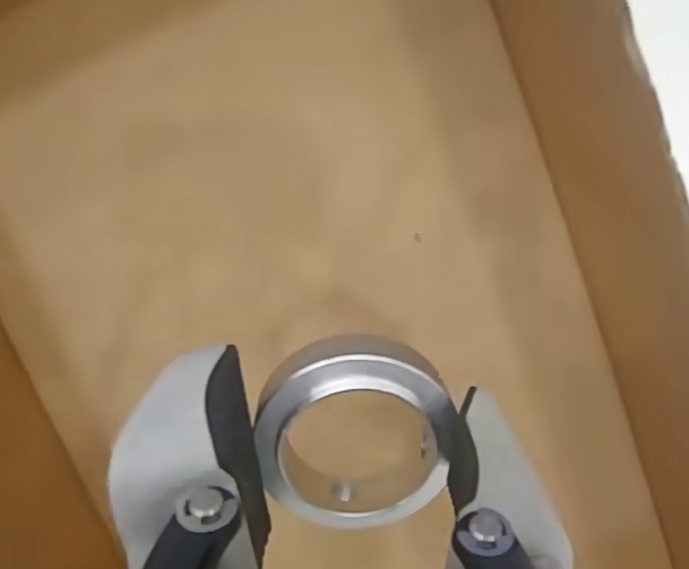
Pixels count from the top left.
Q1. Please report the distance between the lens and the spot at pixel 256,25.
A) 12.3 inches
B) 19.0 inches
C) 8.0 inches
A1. C) 8.0 inches

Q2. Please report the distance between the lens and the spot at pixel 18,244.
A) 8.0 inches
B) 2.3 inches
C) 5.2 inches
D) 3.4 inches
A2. A) 8.0 inches

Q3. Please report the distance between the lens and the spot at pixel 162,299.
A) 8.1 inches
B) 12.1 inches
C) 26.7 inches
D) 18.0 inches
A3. A) 8.1 inches

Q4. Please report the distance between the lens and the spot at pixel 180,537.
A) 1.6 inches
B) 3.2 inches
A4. B) 3.2 inches

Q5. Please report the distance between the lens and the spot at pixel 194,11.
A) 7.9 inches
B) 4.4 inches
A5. A) 7.9 inches

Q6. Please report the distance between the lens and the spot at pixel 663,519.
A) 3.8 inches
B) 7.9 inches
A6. B) 7.9 inches

